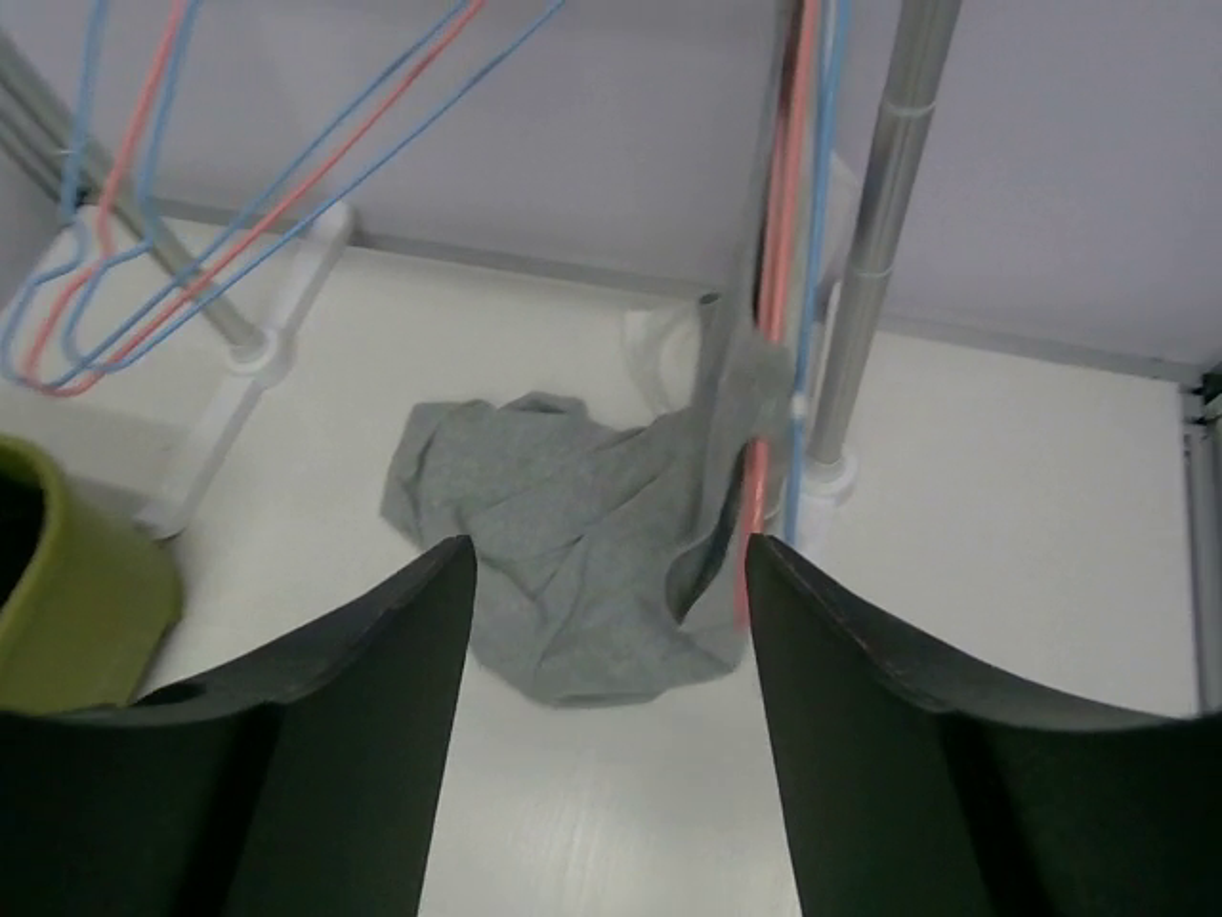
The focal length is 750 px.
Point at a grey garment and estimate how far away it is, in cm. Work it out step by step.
Pixel: (600, 526)
Edges: (572, 400), (673, 687)
Apparent span = √((673 − 572)² + (687 − 400)²) = 304 px
True span ≈ 25.1 cm
Depth = focal length × true span / apparent span = 750 × 25.1 / 304 = 61.9 cm
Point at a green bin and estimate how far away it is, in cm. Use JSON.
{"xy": [90, 593], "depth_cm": 48.0}
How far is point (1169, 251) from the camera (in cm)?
54.1
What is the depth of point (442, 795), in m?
0.518
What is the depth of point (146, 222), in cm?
52.0
